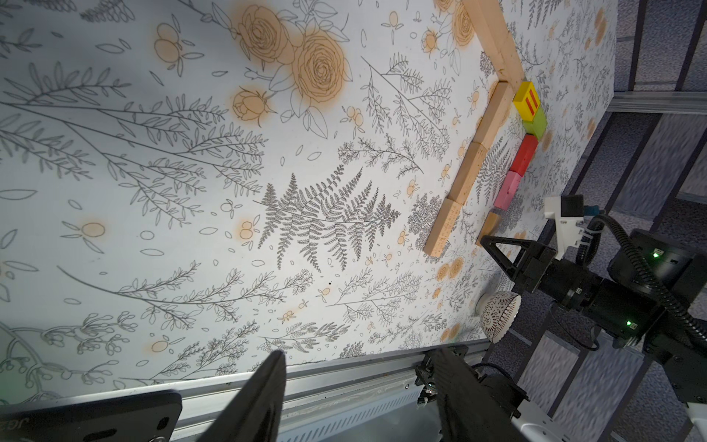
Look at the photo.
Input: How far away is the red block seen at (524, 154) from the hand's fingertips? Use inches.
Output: 17.6 inches
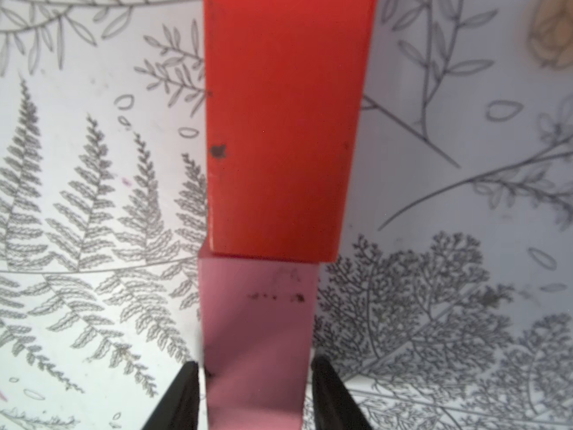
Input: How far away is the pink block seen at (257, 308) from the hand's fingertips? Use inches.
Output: 1.4 inches
